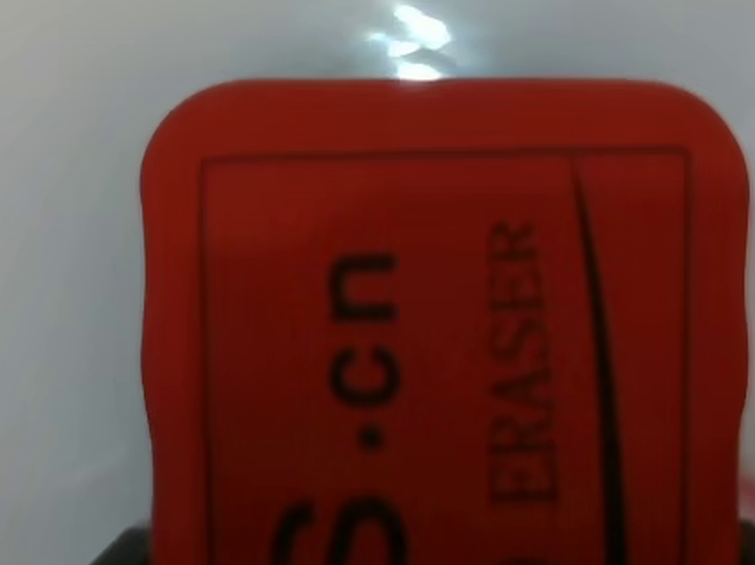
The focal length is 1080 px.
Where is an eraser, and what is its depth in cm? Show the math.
Position in the image: (434, 315)
Edges: (146, 402), (743, 402)
Size in the image = 743 - 146 = 597 px
Actual size ~ 4.9 cm
Depth = focal length * actual size / size in the image = 1080 * 4.9 / 597 = 8.9 cm
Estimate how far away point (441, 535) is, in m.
0.089
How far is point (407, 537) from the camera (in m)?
0.089
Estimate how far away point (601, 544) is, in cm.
9.0
